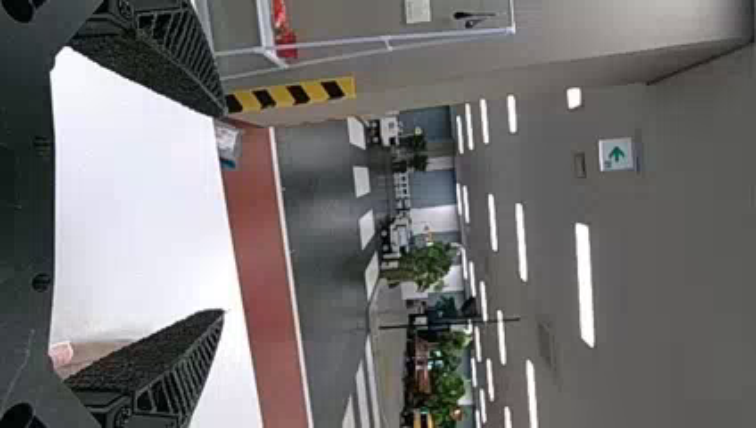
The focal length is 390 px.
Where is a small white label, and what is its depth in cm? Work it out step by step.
Location: (616, 148)
Edges: (599, 154), (633, 154)
Size in the image = 633 - 599 = 34 px
True size ≈ 23.5 cm
Distance from the camera = focal length * true size / size in the image = 390 * 23.5 / 34 = 269.6 cm
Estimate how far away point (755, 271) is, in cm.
192.5
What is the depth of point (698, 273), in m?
2.331
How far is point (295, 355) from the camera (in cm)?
305.3
